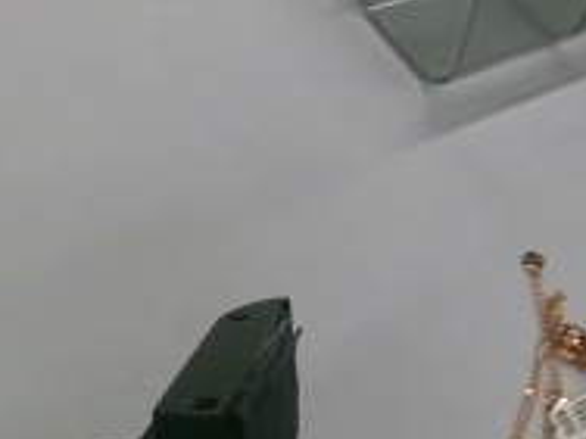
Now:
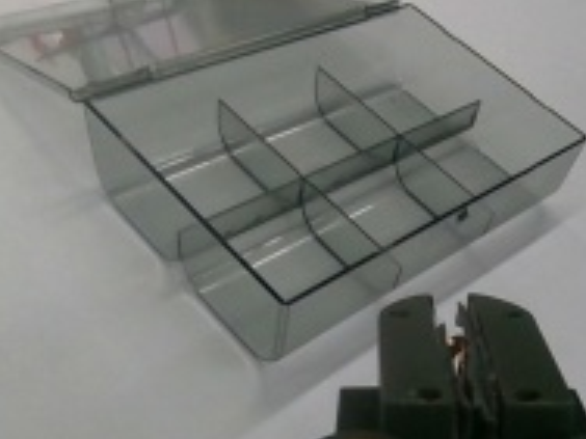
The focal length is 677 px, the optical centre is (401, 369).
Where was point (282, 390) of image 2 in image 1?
[448, 117]
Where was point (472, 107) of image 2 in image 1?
out of view
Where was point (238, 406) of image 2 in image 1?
[402, 124]
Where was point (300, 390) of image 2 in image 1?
[469, 119]
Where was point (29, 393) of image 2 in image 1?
[192, 78]
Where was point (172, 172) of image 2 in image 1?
out of view
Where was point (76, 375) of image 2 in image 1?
[238, 69]
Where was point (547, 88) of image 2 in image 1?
out of view
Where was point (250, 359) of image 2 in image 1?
[418, 81]
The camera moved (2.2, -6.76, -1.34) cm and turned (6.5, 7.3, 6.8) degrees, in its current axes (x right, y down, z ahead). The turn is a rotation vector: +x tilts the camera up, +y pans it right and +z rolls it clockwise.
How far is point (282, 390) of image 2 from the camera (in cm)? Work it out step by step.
Match in image 1: (448, 117)
Lens distortion: small
Without the rotation = (448, 117) rotated by (-6.5, -7.3, -6.8) degrees = (337, 202)
Disparity in y = 202 − 390 = -188 px
Pixels from centre = 202 − 369 = -167 px
Depth = (focal length × move down − pixels from centre × move ahead) ÷ disparity = (677 × (-6.76) − (-167) × (-1.34)) ÷ (-188) = (-4576.52 − 223.78) ÷ (-188) = -4800.3 ÷ (-188) = 25.5 cm
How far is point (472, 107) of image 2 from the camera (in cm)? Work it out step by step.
Match in image 1: out of view, so can't triangulate
Estimated depth ≈ 34.2 cm
